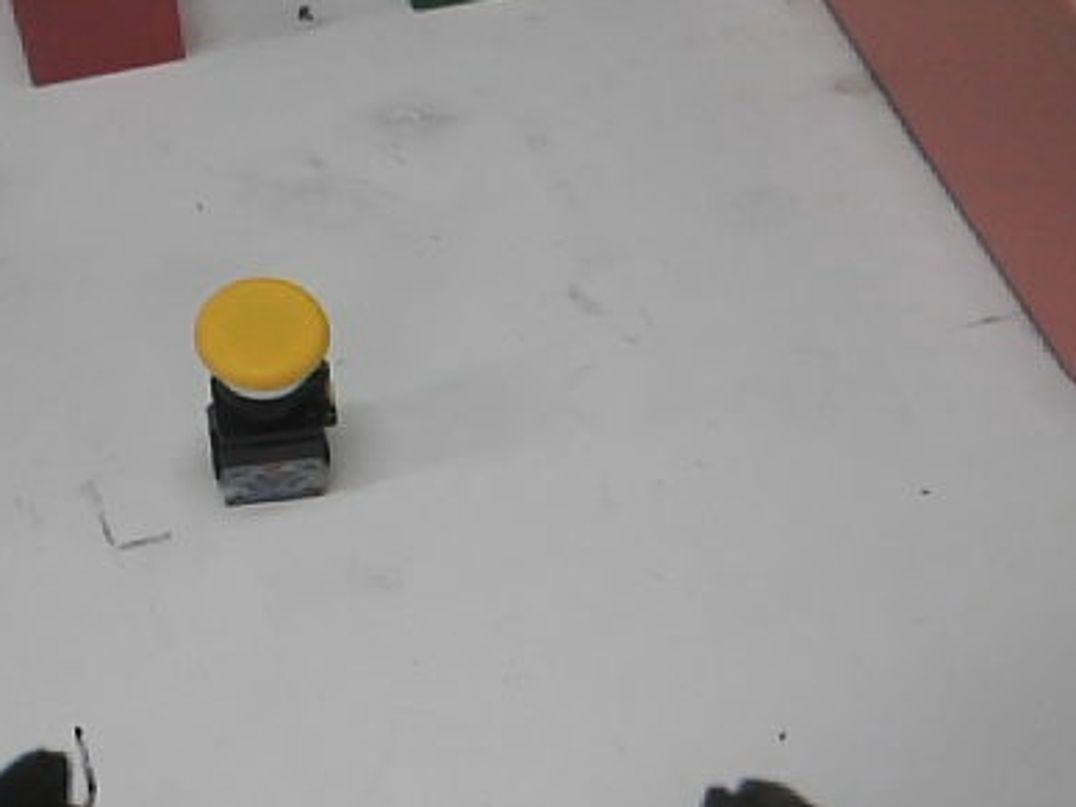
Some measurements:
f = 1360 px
Q: If every pixel's x were replaced by width minus x, which side would the yellow cap at column 262, row 328 land on, left or right?
(A) left (B) right
A: B
Q: If every pixel's y is replaced by the image height minus y, which side of the pink cube at column 95, row 9 does the yellow cap at column 262, row 328 land on, left or right?
(A) right (B) left
A: A
